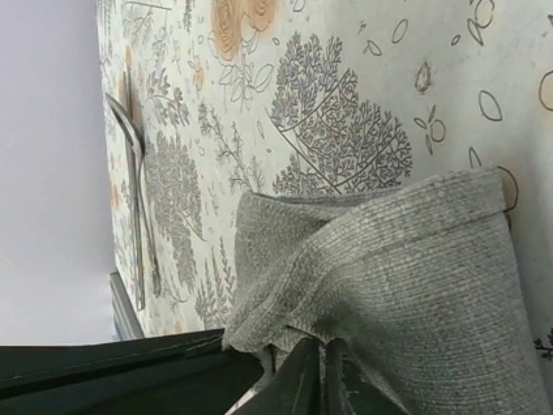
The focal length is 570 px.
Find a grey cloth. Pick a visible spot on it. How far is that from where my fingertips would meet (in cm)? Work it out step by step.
Where the fingertips would meet: pixel (321, 348), depth ≈ 14.9 cm
Grey cloth: pixel (378, 269), depth ≈ 12.2 cm
Forward = object depth − fingertip depth = 12.2 − 14.9 = -2.7 cm
Right of the fingertips ≈ 1.2 cm
Down from the fingertips ≈ -2.0 cm
Straight-line distance = √(forward² + right² + down²) = √((-2.7)² + 1.2² + (-2.0)²) = 3.6 cm
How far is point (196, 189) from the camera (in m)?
0.33
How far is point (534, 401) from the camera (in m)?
0.12
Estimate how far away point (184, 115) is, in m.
0.33
